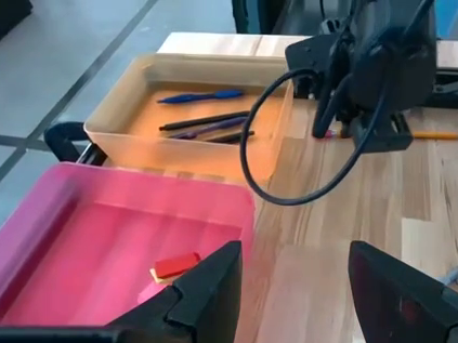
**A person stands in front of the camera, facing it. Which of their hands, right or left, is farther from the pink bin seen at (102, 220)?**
left

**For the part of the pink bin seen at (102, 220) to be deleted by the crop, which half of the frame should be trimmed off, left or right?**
left

